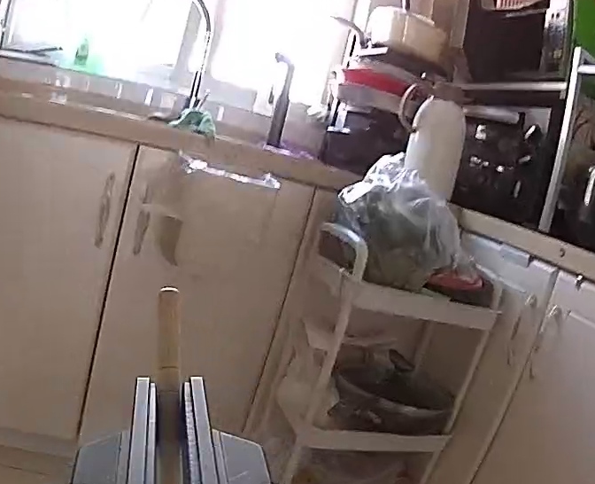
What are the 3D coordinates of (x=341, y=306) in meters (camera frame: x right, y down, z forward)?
(0.078, 0.110, 0.947)

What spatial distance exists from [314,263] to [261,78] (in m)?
0.801

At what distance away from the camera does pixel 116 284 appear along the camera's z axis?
3.360ft

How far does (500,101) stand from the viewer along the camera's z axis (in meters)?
1.418

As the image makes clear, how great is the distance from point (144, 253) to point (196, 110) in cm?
31.4

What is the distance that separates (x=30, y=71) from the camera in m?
1.354

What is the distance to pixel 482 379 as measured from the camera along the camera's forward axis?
106.2 cm

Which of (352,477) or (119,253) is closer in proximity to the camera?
(119,253)

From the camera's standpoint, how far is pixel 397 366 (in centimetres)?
110.6

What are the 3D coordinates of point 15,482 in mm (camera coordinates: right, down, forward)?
(-572, 517, 960)

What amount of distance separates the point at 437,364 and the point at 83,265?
79.9 centimetres

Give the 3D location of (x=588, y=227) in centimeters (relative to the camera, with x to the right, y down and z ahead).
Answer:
(66.6, -3.6, 110.7)

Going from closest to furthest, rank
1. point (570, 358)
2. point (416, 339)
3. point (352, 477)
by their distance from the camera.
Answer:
point (570, 358)
point (352, 477)
point (416, 339)

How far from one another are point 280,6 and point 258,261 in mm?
939

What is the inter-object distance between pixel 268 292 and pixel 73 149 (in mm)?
490

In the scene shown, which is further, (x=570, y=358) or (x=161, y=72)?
(x=161, y=72)

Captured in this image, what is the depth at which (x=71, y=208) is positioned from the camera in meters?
0.968

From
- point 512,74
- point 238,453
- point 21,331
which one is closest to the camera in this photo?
point 238,453

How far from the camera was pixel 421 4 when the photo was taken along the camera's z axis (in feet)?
5.470

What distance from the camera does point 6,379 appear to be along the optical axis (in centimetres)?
99.7

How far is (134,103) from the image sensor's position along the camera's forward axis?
1499mm

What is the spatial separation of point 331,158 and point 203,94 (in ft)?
1.390
